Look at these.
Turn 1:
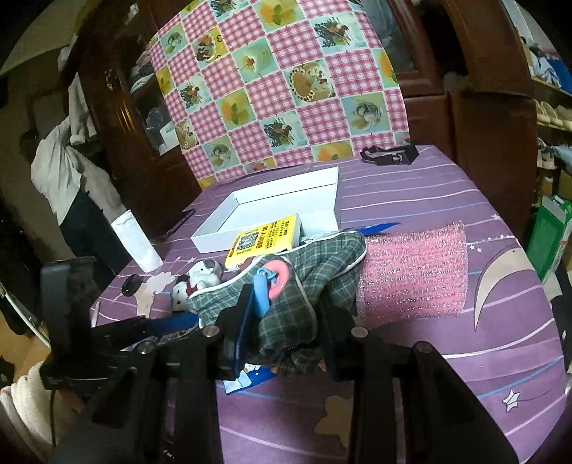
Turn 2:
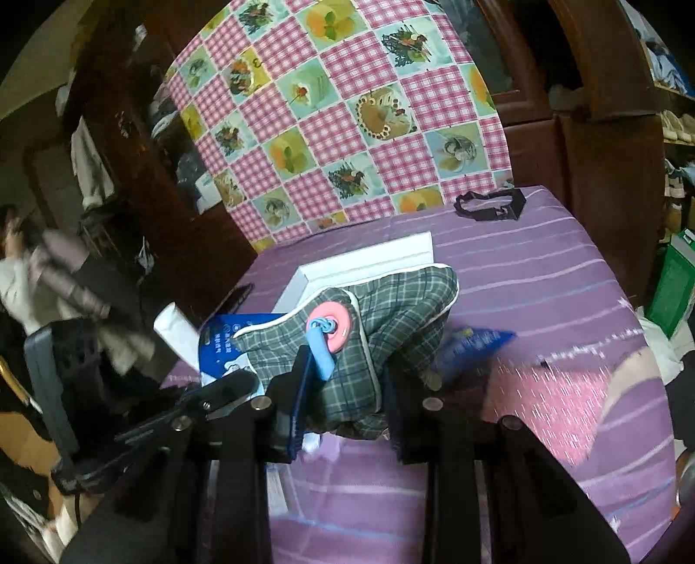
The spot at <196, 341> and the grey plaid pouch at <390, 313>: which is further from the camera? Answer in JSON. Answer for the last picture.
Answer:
{"estimate": "spot at <196, 341>"}
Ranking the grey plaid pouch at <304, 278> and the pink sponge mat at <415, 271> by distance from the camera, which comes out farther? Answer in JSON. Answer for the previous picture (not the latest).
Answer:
{"estimate": "pink sponge mat"}
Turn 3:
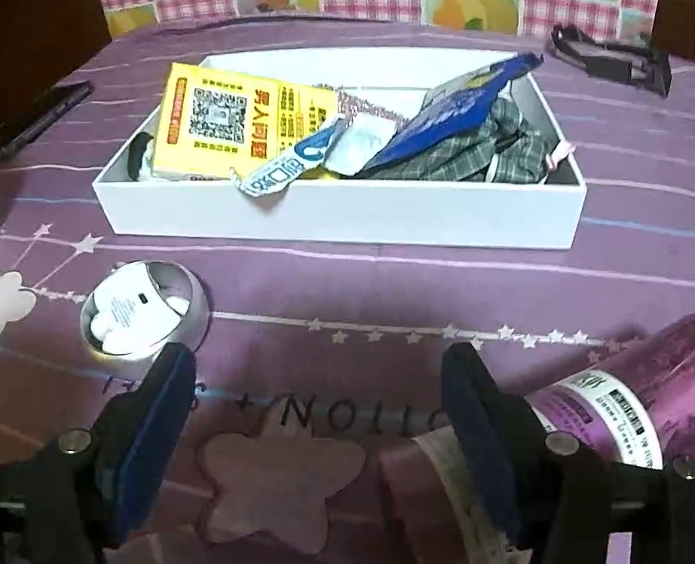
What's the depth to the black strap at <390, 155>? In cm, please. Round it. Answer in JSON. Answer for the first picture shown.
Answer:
{"estimate_cm": 44}
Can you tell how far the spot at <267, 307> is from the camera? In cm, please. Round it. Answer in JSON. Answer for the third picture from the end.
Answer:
{"estimate_cm": 10}
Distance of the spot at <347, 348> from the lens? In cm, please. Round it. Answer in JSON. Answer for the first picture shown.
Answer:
{"estimate_cm": 7}
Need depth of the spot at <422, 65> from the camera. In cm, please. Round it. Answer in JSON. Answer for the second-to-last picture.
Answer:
{"estimate_cm": 37}
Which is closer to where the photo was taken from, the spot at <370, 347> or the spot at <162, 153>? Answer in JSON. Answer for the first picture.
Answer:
{"estimate": "spot at <370, 347>"}
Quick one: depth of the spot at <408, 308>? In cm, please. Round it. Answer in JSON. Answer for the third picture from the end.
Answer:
{"estimate_cm": 15}
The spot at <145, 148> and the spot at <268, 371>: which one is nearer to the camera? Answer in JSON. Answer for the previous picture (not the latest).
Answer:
{"estimate": "spot at <268, 371>"}
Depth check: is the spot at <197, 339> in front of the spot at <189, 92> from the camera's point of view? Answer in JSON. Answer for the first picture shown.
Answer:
{"estimate": true}
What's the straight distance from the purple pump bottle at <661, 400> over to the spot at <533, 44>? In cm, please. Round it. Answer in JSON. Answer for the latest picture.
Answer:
{"estimate_cm": 46}
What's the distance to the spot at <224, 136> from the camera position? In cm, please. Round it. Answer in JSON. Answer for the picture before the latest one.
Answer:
{"estimate_cm": 59}
